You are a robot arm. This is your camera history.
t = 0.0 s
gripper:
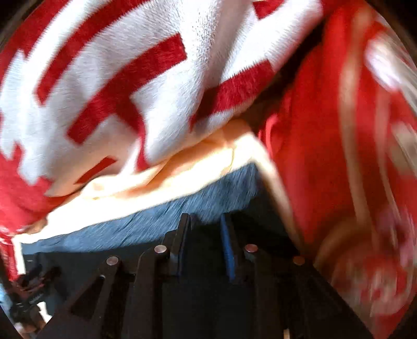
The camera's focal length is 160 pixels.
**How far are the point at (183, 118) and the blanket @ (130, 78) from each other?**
4.6 cm

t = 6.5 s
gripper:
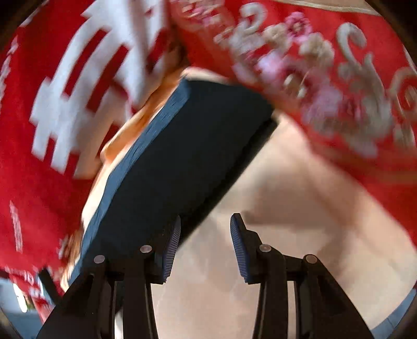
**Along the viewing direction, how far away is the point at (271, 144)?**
13.6 cm

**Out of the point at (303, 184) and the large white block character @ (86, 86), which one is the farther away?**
The large white block character @ (86, 86)

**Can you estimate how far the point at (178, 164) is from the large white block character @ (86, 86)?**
18.1 cm

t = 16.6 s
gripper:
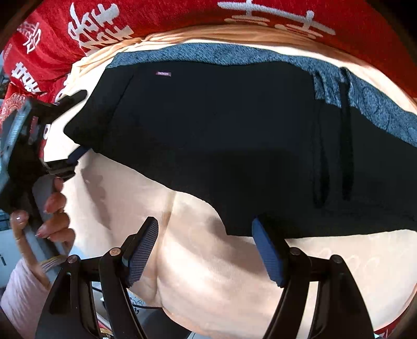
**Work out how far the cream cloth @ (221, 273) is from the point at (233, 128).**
15.9 cm

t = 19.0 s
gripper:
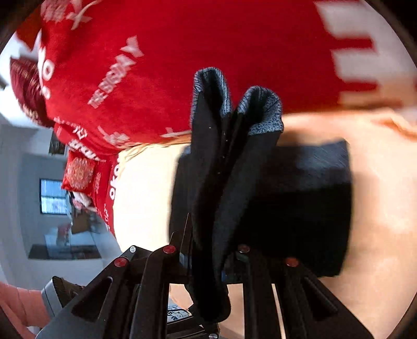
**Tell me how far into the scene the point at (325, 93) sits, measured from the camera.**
13.3 cm

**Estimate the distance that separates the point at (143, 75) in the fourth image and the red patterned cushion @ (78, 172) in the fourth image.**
147.1 cm

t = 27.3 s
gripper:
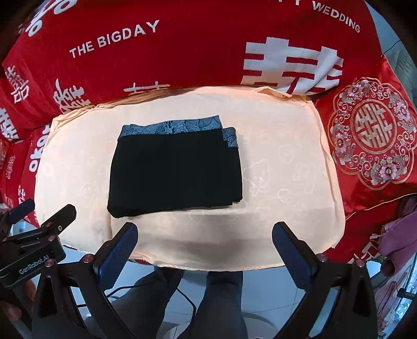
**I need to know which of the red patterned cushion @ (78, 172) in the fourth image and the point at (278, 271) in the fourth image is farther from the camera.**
The red patterned cushion @ (78, 172) in the fourth image

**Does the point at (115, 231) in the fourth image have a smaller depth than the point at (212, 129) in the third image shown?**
No

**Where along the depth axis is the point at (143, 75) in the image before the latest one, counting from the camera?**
21.2 cm

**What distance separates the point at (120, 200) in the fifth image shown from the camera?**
30.9 cm

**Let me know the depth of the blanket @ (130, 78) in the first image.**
7.9 cm

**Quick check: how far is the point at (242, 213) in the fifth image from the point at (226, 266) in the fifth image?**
13.5 cm

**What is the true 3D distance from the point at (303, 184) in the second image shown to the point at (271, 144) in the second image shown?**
4.6 cm

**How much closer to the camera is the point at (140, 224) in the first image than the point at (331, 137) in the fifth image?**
17.8 cm

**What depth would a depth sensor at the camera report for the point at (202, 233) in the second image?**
15.7 cm

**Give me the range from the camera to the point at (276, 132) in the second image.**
12.9 cm

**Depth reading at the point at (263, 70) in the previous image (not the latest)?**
14.5 cm

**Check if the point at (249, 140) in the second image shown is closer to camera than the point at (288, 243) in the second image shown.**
No

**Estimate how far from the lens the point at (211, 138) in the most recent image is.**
32.2 cm

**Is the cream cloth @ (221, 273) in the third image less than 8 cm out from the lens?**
No

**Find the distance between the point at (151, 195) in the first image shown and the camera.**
16.9 cm

